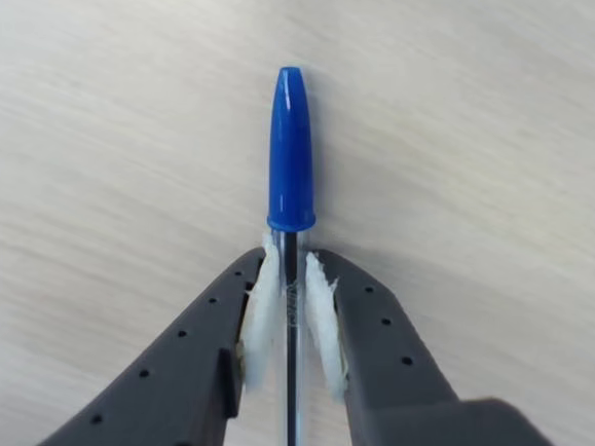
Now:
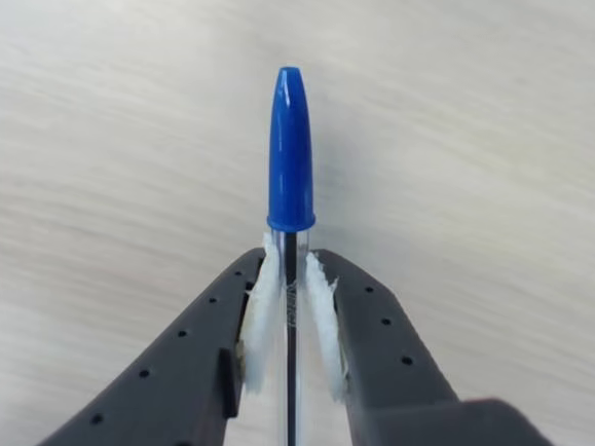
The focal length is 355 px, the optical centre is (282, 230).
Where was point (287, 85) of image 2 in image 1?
moved
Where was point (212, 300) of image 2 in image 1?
on the gripper
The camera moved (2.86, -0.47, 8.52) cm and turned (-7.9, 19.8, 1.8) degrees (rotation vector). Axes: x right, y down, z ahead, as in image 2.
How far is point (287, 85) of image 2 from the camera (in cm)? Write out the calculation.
In image 1: it moved, so can't triangulate
Depth: about 9.4 cm
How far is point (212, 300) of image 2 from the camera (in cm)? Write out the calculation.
In image 1: it moves with the camera, so can't triangulate
Depth: about 8.7 cm
